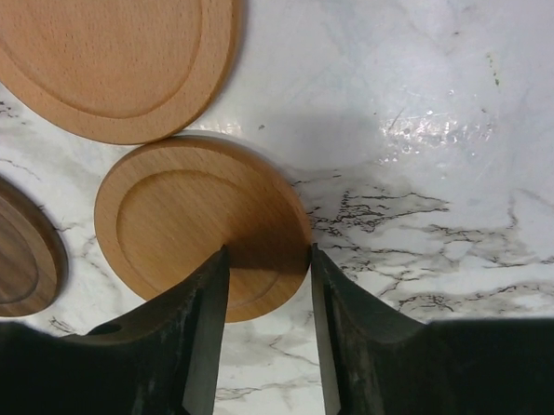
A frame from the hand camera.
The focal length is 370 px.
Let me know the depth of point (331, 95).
120 mm
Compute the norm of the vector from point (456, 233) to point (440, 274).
22 mm
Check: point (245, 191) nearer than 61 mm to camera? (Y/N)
N
